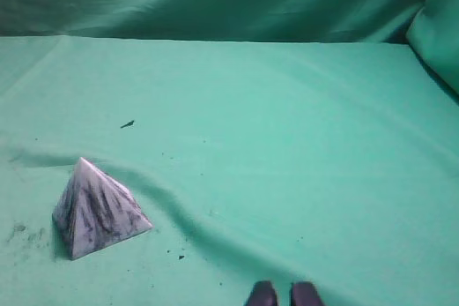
The z-distance from the camera to the pyramid at pixel (95, 212) is 32 centimeters.
Width-wise, the pyramid at pixel (95, 212) comes in at 6 centimeters.
